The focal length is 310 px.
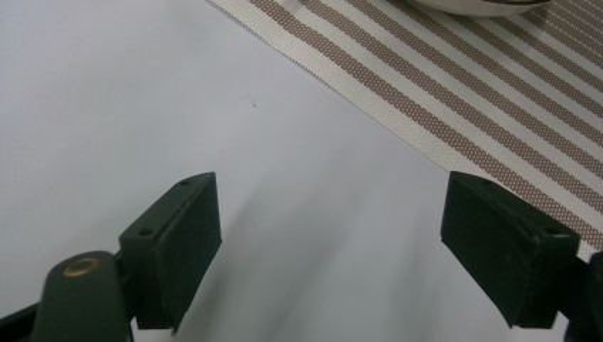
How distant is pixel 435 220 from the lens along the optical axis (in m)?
0.148

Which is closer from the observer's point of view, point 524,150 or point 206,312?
point 206,312

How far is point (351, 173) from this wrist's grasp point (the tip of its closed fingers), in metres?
0.038

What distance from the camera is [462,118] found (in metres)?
0.174

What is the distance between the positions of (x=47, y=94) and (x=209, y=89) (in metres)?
0.069

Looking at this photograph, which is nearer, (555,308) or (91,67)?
(555,308)

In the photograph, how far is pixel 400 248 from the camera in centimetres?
13.9

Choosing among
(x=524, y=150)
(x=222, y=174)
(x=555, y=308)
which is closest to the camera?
(x=555, y=308)

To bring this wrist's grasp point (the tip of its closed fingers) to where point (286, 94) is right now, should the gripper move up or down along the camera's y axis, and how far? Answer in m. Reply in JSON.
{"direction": "up", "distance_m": 0.046}

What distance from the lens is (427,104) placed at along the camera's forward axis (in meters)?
0.173

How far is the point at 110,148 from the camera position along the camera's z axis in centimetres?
13.0

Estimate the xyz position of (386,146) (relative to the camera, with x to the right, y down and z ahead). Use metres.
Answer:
(0.043, -0.013, 0.158)

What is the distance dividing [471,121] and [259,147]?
0.398 feet

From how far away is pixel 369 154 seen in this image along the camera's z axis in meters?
0.154

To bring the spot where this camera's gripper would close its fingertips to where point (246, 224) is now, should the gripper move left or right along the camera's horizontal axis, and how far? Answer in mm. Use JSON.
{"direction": "left", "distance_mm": 33}

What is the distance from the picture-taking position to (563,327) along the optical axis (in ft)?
0.428

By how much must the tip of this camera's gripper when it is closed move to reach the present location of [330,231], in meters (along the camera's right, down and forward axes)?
(0.003, 0.019, 0.023)

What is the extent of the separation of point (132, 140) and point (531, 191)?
0.201 metres

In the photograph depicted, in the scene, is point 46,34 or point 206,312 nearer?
point 206,312

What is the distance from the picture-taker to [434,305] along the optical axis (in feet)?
0.437

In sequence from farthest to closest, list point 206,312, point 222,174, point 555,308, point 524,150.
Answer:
point 524,150, point 222,174, point 206,312, point 555,308

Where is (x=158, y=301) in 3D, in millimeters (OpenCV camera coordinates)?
(-30, 27, 64)

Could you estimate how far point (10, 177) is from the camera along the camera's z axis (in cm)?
11.9

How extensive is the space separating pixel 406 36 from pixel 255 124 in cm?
11.4

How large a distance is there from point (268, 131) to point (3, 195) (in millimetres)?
106

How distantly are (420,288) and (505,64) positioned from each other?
159mm

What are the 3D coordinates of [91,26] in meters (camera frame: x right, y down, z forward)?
(-0.103, -0.071, 0.150)
